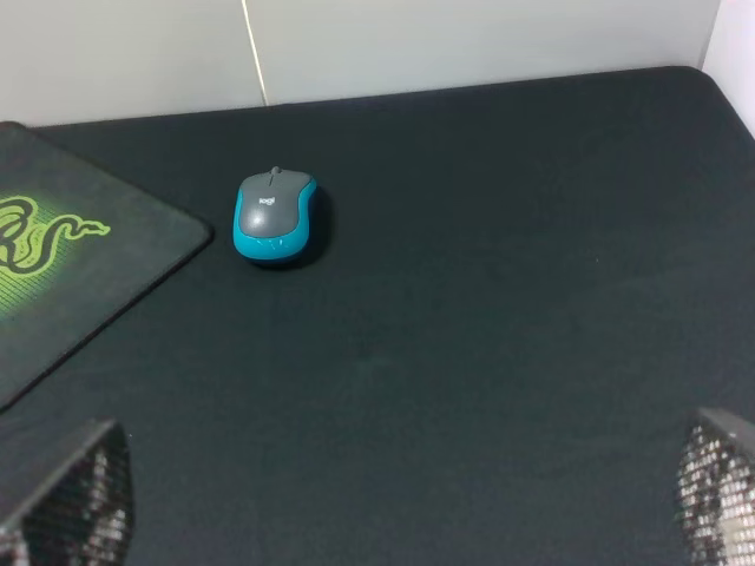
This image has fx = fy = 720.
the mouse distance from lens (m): 0.496
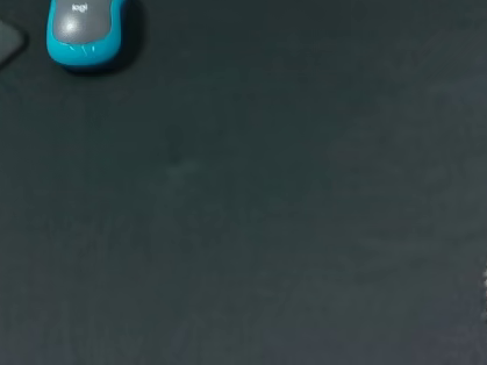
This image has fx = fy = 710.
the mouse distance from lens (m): 0.497
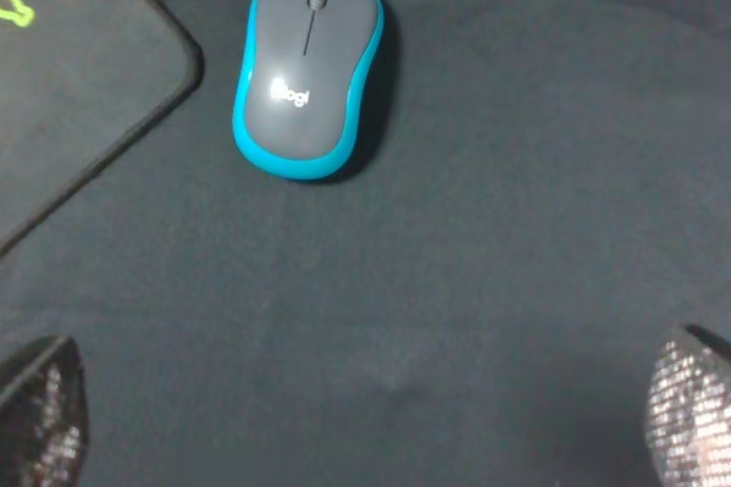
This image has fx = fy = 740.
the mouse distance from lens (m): 0.307
